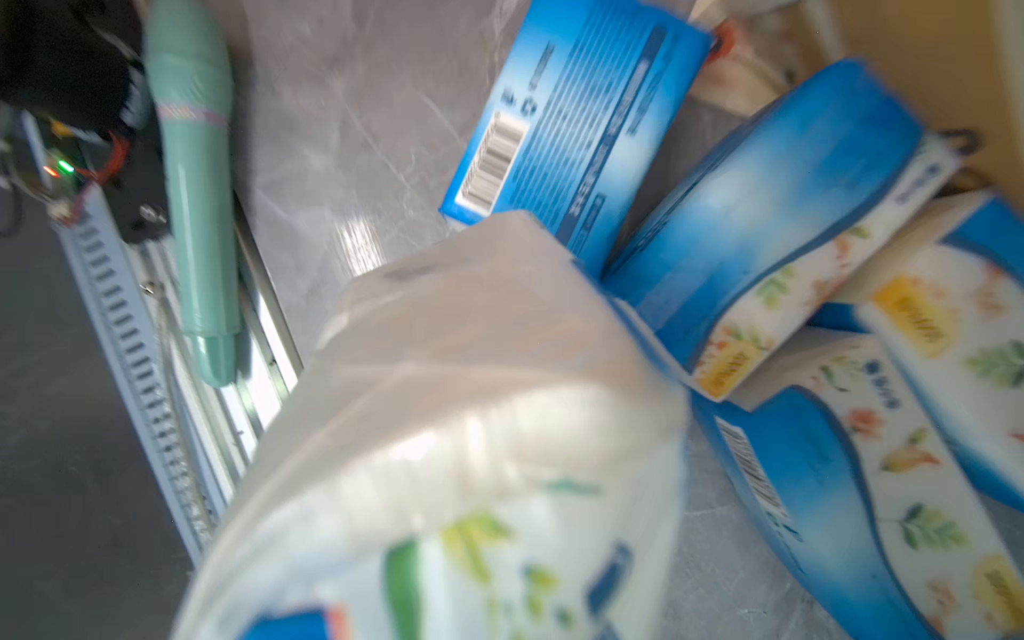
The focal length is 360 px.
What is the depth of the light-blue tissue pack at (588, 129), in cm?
17.2
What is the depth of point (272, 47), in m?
0.255
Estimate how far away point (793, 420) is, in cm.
14.9
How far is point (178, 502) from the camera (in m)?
0.275
